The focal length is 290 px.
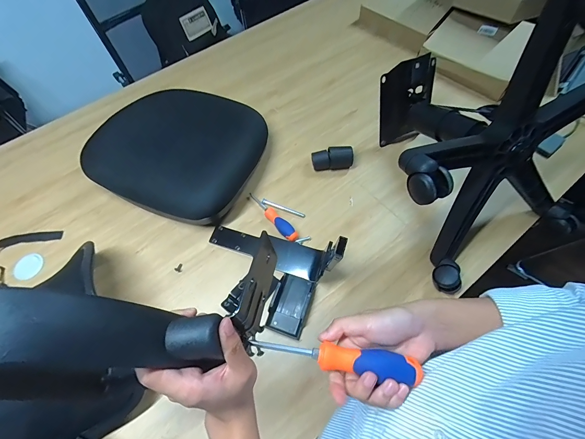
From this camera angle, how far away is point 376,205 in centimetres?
76.6

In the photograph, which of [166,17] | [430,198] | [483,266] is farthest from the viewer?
[166,17]

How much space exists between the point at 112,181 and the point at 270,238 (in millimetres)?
420

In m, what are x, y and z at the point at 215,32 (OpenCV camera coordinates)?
(-0.339, -0.830, 1.294)

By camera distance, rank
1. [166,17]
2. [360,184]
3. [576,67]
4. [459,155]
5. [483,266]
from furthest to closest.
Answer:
[166,17] → [576,67] → [360,184] → [483,266] → [459,155]

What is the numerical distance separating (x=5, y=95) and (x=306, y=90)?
1688 mm

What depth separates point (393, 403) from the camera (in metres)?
0.289

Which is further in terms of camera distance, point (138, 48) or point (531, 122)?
point (138, 48)

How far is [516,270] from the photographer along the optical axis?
144.0cm

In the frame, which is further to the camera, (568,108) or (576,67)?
(576,67)

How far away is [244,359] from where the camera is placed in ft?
0.881

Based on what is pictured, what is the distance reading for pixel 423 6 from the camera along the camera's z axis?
1.077 metres

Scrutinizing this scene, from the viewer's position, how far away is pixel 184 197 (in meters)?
0.711

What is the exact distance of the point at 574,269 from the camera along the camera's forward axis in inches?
53.82

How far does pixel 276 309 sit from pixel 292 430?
0.224m

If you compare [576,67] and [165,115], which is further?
[576,67]

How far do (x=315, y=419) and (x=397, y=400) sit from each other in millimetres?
347

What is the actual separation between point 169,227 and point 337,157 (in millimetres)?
486

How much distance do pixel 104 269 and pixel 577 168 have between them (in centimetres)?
129.0

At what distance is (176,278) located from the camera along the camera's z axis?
69.8 centimetres

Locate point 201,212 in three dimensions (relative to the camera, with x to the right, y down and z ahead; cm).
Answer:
(-21.9, -1.6, 70.3)

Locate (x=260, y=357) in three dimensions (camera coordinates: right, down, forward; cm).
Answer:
(-6.6, 28.4, 60.0)

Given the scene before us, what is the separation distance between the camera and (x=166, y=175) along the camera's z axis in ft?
2.377
